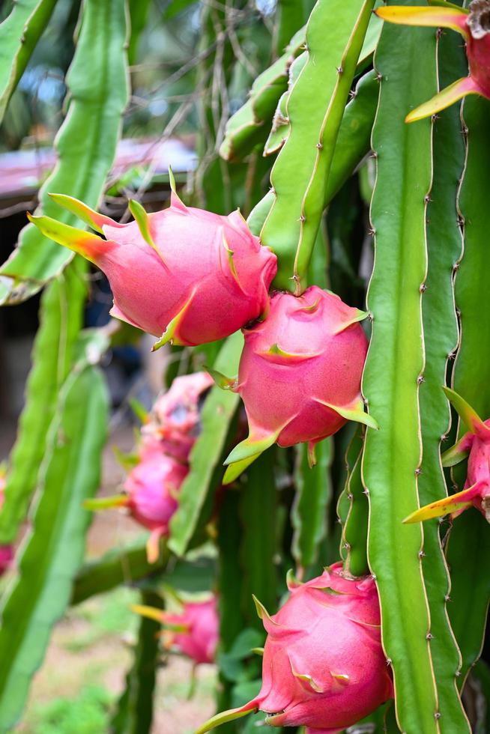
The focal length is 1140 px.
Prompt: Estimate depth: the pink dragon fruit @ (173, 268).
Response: The camera is 70.7 centimetres from the pink dragon fruit @ (173, 268).

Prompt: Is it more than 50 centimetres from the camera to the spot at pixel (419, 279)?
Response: yes

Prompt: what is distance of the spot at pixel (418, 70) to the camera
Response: Its depth is about 81.9 centimetres.

